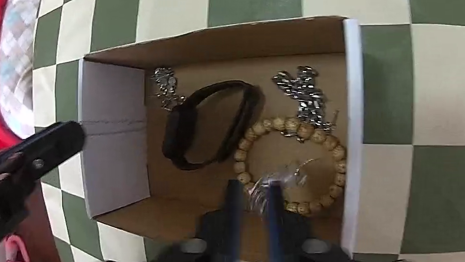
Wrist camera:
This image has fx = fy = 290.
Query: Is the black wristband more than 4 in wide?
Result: no
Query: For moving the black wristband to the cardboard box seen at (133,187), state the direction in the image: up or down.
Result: down
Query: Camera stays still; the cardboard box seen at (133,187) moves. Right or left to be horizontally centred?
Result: right
